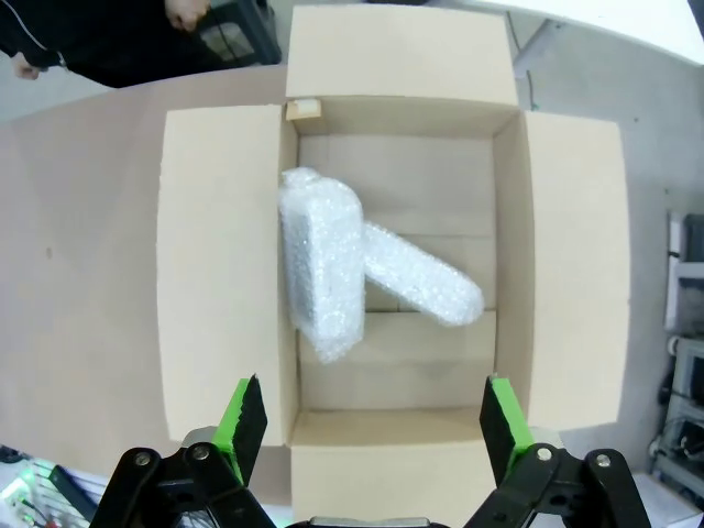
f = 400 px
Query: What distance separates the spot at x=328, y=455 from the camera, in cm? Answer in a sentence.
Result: The spot at x=328, y=455 appears at a camera distance of 37.8 cm.
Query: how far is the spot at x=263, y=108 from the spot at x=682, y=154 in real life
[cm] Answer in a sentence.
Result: Going straight from the spot at x=682, y=154 to the spot at x=263, y=108 covers 193.6 cm.
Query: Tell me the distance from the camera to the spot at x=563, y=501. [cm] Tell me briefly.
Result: The depth of the spot at x=563, y=501 is 9.1 cm.
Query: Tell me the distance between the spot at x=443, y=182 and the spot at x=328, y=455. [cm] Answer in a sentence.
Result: The segment joining the spot at x=443, y=182 and the spot at x=328, y=455 has a length of 34.1 cm.
